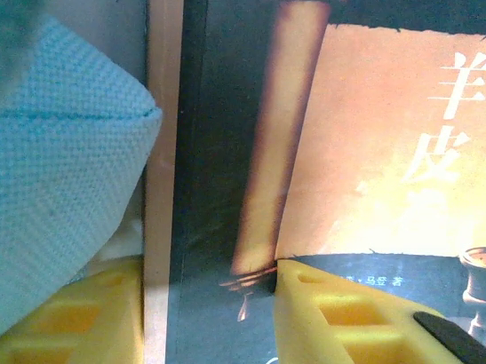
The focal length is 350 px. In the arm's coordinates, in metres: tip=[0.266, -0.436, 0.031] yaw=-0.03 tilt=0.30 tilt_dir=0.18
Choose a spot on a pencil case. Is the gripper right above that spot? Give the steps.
Pencil case: pixel (18, 205)
Where the gripper would land: (211, 278)
Offset right in the picture: about -0.032 m
Offset up in the picture: about 0.045 m
Picture right, in the arm's axes = (cos(yaw), sin(yaw)) = (cos(-0.03), sin(-0.03)) = (1.000, -0.030)
Picture up, in the arm's axes = (-sin(yaw), cos(yaw)) = (0.030, 1.000)
Move = offset right * picture right + offset up * picture up = -0.032 * (1.000, -0.030) + 0.045 * (0.030, 1.000) = (-0.031, 0.046) m
Goal = tip + move = (0.266, -0.436) + (-0.031, 0.046) = (0.235, -0.390) m
Distance to move = sqrt((-0.031)^2 + 0.046^2) = 0.055 m
Lined up (within 0.02 m)? 0.055 >= 0.02, so no
